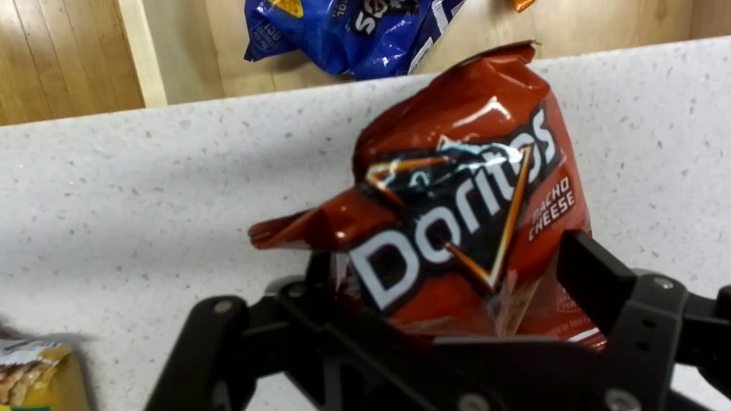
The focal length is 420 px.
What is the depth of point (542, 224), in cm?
13.4
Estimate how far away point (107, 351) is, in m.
0.206
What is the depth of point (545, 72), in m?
0.162
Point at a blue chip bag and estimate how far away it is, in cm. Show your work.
Position in the image: (366, 39)
Edges: (249, 39), (436, 39)
Span in pixels = 436 - 249 = 187 px
True span ~ 12.1 cm
Distance = focal length * true span / span in pixels = 420 * 12.1 / 187 = 27.2 cm
